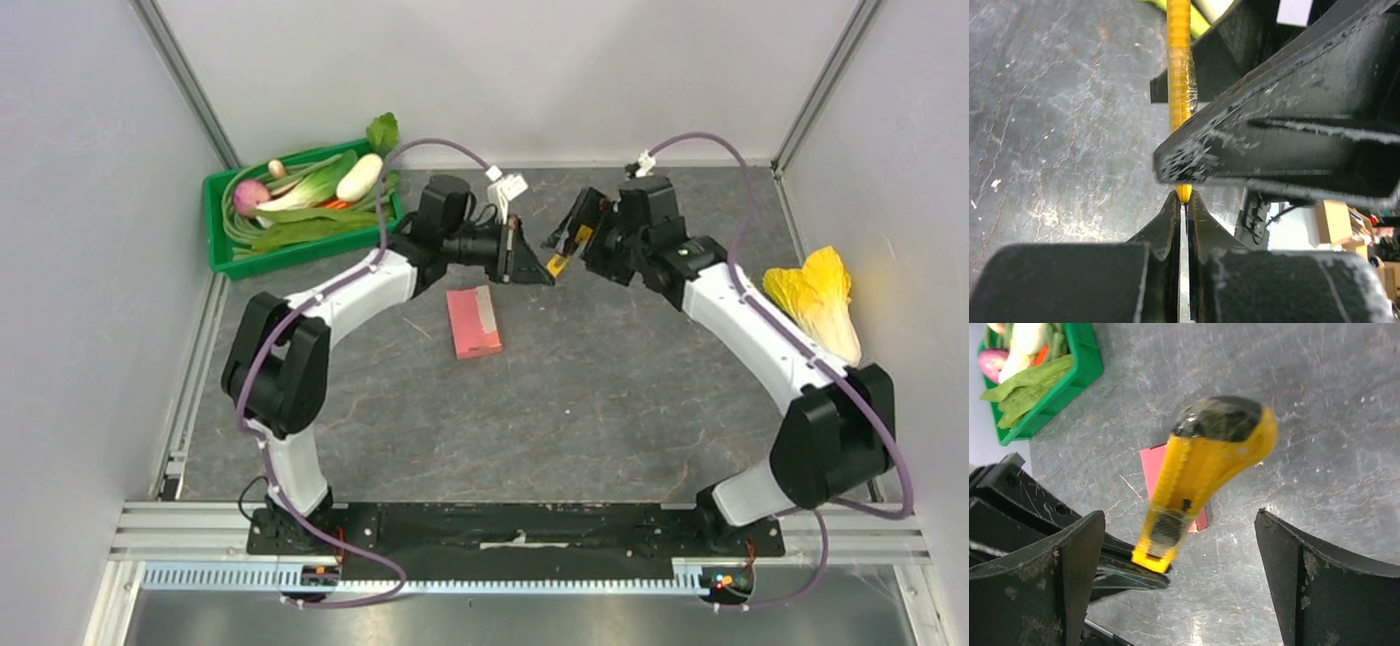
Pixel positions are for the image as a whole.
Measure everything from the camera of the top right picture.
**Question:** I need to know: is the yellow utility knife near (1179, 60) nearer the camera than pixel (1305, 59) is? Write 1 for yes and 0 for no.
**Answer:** 0

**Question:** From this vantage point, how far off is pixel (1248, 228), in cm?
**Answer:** 50.1cm

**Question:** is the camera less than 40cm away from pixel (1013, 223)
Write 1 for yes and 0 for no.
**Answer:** 1

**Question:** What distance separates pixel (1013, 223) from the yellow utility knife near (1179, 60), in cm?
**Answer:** 22.8cm

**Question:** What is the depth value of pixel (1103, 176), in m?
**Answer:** 0.314m

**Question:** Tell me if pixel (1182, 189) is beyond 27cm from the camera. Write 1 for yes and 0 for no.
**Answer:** 0

